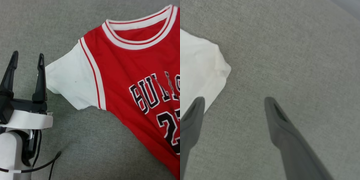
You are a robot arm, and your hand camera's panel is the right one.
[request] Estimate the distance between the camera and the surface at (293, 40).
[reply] 176mm.
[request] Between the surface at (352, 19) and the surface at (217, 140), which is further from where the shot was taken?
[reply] The surface at (352, 19).
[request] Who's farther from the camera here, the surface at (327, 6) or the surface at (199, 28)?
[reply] The surface at (327, 6).
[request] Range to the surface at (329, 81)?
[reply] 200mm.
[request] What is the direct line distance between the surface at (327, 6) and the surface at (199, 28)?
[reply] 151mm.
